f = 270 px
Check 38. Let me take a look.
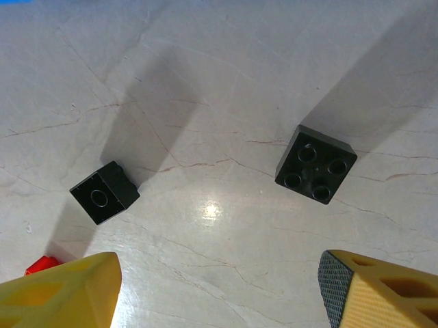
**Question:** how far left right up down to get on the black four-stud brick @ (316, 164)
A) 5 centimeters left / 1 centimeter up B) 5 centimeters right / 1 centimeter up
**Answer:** B)

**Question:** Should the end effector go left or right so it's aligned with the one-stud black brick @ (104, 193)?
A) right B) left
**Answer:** B)

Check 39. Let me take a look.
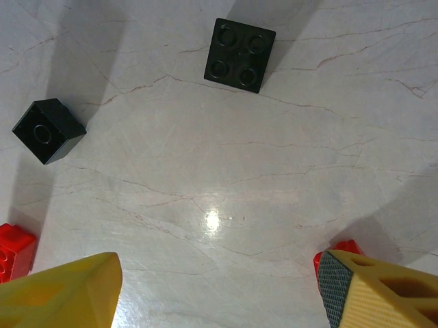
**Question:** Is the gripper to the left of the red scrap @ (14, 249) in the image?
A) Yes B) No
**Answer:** B)

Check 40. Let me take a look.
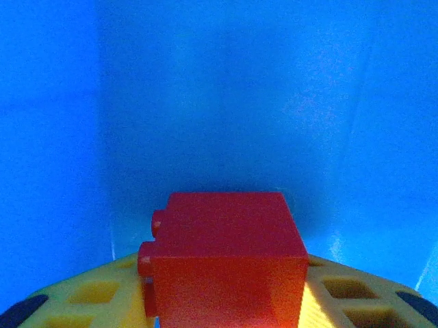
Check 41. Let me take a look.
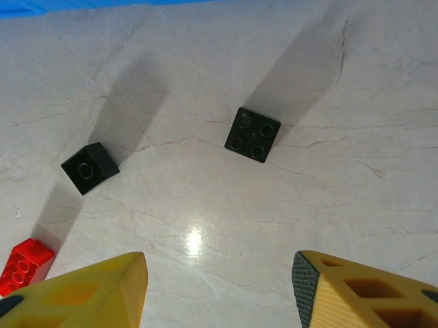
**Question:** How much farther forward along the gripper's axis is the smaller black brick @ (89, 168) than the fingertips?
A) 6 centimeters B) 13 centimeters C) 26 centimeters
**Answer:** B)

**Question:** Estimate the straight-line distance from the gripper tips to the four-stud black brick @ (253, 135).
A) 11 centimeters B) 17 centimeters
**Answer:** A)

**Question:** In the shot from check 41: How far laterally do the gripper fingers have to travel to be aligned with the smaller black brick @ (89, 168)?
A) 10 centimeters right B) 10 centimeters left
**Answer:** B)

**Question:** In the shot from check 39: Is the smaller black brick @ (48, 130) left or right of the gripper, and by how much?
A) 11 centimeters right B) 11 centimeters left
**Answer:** B)

